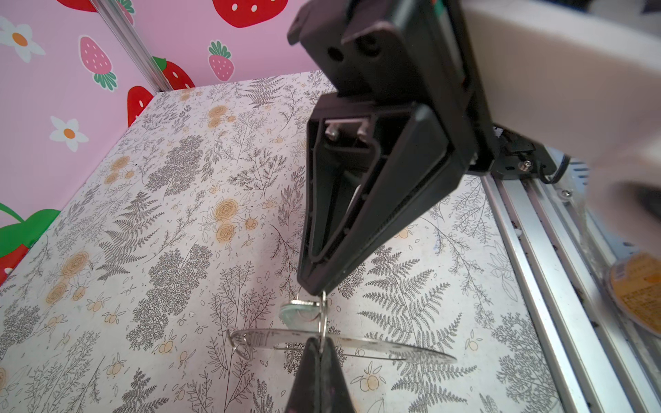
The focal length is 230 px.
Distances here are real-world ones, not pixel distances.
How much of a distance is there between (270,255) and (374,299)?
0.14m

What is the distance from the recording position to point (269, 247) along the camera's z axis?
1.023 feet

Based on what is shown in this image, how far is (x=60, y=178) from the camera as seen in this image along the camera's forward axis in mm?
455

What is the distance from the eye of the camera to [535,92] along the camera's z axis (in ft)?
0.24

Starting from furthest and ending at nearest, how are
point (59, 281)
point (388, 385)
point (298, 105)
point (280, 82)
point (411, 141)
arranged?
point (280, 82) > point (298, 105) > point (59, 281) > point (388, 385) > point (411, 141)

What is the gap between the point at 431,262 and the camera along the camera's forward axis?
0.27 metres

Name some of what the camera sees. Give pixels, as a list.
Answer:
- keyring (264,338)
- keys (298,311)

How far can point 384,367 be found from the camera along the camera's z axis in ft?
0.72

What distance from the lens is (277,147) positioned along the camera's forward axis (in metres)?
0.42

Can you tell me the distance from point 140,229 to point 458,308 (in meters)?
0.45

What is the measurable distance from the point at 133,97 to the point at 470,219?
800mm

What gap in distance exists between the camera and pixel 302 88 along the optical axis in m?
0.51

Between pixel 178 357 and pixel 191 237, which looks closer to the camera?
pixel 178 357

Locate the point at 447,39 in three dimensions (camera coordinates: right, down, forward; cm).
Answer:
(4.0, -5.2, 7.2)

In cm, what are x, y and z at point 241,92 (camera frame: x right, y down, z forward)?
(-18.9, -27.7, 54.8)

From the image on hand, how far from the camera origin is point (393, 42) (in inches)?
2.49

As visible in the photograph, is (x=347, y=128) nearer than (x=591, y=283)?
Yes

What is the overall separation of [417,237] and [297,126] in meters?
0.29
